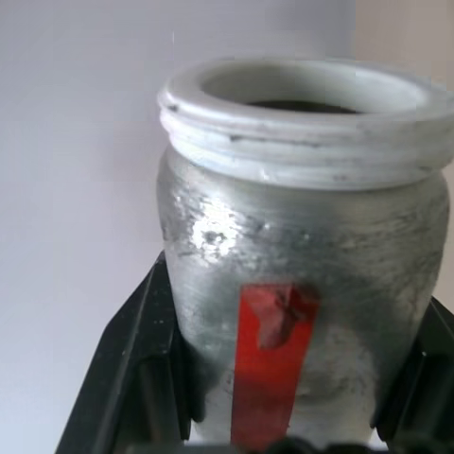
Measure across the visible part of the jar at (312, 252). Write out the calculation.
Actual size ≈ 4.5 cm
Edges: (165, 250), (442, 254)
Apparent size = √((442 - 165)² + (254 - 250)²) = 277 px
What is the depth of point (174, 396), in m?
0.064
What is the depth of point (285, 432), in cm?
6.5
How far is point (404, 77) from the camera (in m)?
0.061
